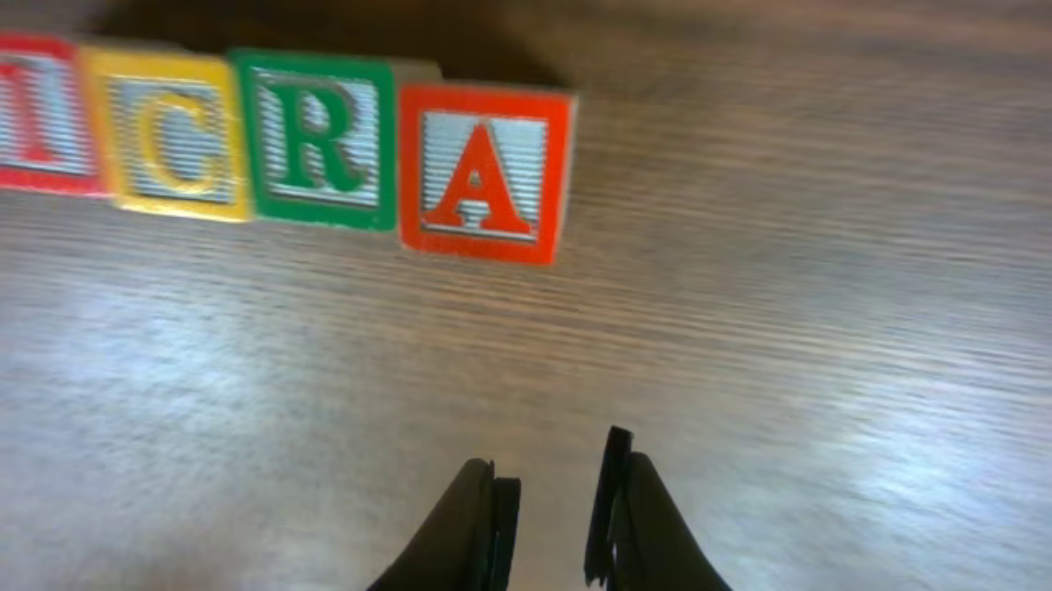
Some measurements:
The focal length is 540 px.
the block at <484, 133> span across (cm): 3.2
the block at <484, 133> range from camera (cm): 9.6
